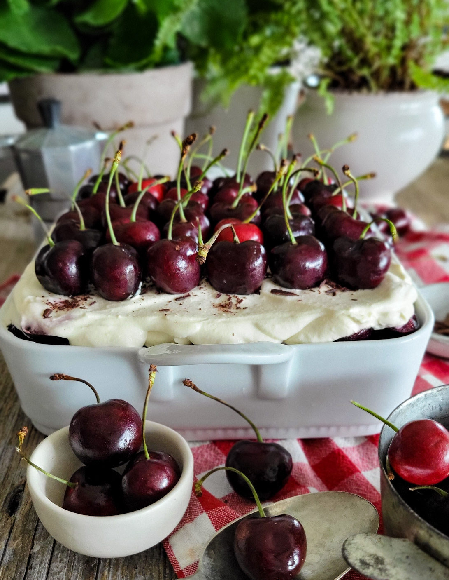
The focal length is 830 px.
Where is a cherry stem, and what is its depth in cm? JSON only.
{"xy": [108, 194], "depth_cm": 40.6}
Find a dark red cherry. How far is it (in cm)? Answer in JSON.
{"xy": [106, 433], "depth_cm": 34.0}
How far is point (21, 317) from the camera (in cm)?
38.5
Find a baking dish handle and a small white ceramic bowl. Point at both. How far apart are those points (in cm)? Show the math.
Baking dish handle: at (225, 353), depth ≈ 35.6 cm
Small white ceramic bowl: at (108, 527), depth ≈ 32.0 cm
Offset in the image plane ≈ 7.9 cm
Depth offset = 35.6 - 32.0 = 3.6 cm
Total distance = √(offset in the image plane² + depth offset²) = √(7.9² + 3.6²) = 8.7 cm
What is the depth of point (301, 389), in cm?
38.3
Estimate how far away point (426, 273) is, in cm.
59.0
